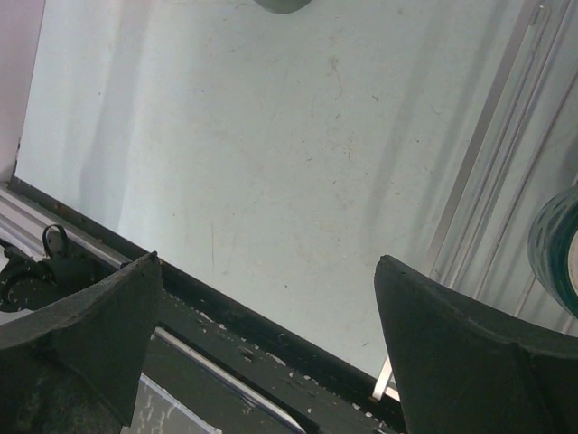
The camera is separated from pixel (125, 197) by 50.9 cm.
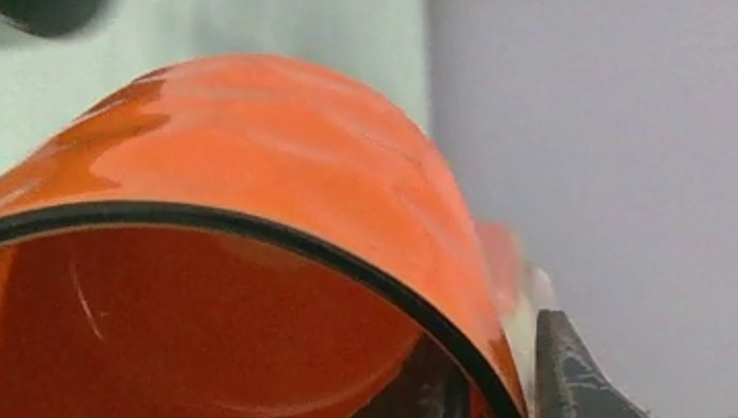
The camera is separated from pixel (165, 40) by 51.1 cm.
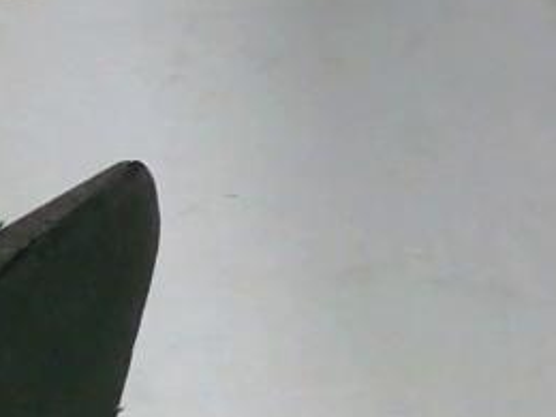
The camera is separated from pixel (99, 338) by 13.3 cm.
